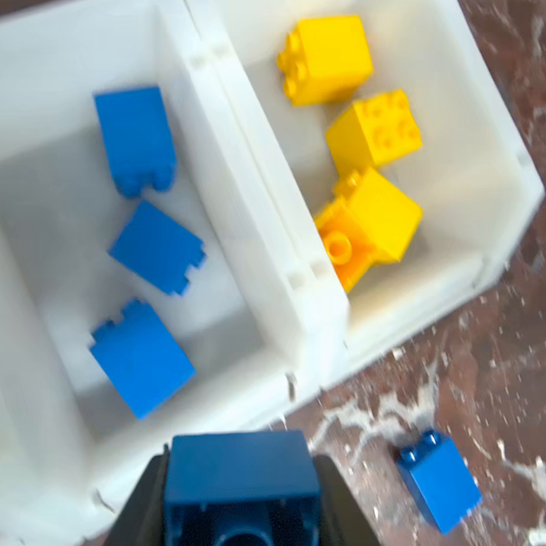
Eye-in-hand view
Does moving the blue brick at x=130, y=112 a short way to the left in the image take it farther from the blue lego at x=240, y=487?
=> yes
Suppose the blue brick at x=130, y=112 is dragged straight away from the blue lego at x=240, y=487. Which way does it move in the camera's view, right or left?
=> left
